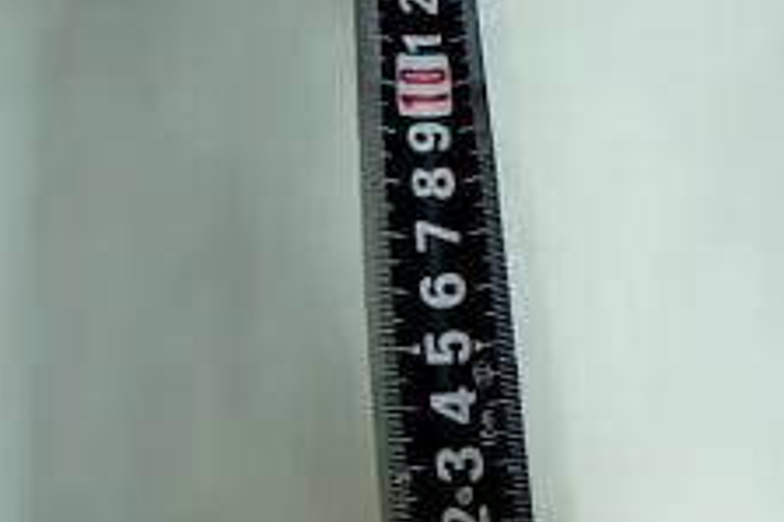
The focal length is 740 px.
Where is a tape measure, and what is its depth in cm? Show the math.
Pixel: (453, 439)
Edge pixels: (373, 290), (505, 276)
Span in the image = √((505 - 373)² + (290 - 276)²) = 133 px
Real span ≈ 2.3 cm
Distance = focal length · real span / span in the image = 740 · 2.3 / 133 = 12.8 cm
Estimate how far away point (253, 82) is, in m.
0.151
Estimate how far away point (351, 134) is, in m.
0.147
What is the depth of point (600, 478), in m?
0.127
